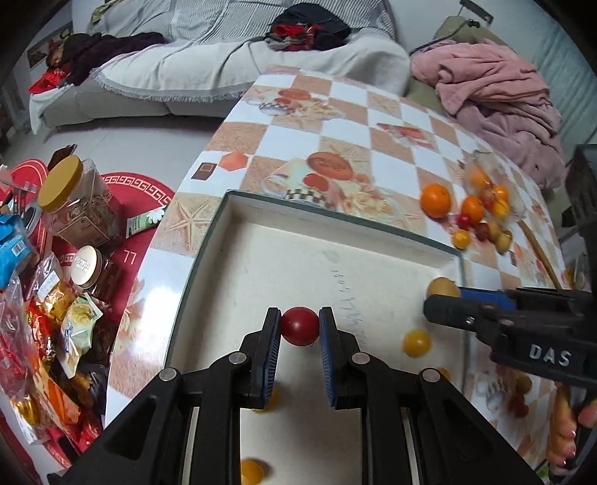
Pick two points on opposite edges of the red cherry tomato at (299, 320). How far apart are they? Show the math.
Physical size ≈ 2.2 cm
Endpoints: (299, 306), (299, 346)
Size in pixels = 346 - 306 = 40 px
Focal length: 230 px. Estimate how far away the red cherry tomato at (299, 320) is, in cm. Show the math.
Depth = focal length × physical size / size in pixels = 230 × 2.2 / 40 = 12.7 cm
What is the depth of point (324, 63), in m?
0.55
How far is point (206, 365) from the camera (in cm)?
13.5
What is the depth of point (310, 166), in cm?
23.1
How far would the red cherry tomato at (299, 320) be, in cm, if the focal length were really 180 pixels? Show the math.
Depth = focal length × physical size / size in pixels = 180 × 2.2 / 40 = 9.9 cm
